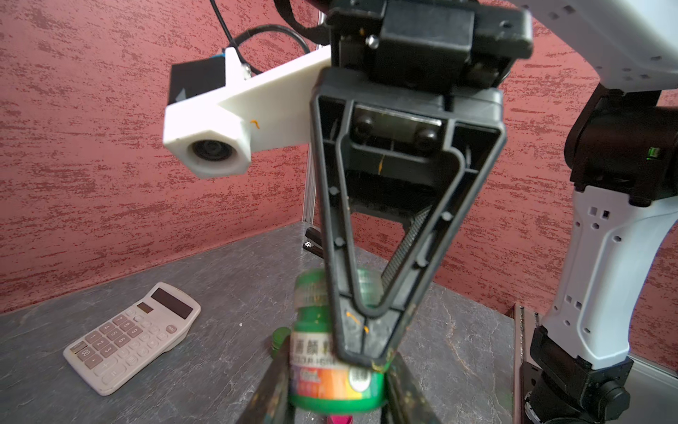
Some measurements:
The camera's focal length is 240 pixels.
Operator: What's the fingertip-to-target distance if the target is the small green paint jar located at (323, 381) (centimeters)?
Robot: 2.9 centimeters
